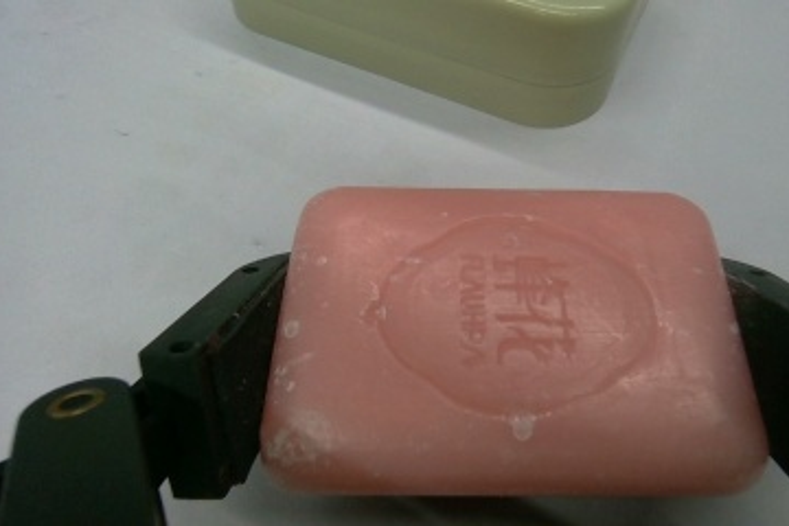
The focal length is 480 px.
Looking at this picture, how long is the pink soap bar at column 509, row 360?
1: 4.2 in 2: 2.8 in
2

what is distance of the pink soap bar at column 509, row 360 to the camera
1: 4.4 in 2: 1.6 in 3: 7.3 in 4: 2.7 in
4

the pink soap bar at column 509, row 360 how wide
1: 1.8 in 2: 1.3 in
1

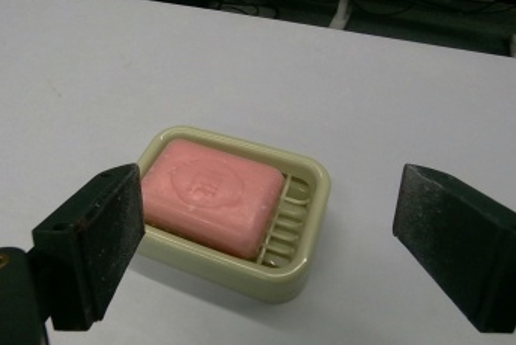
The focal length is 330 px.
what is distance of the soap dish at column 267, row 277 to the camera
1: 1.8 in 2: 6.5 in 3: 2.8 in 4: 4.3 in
2

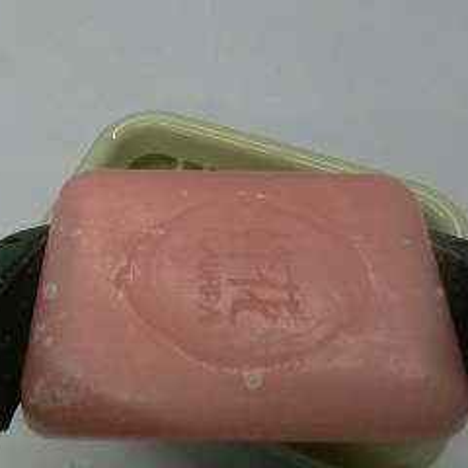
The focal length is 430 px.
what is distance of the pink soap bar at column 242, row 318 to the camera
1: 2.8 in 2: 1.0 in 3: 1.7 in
1

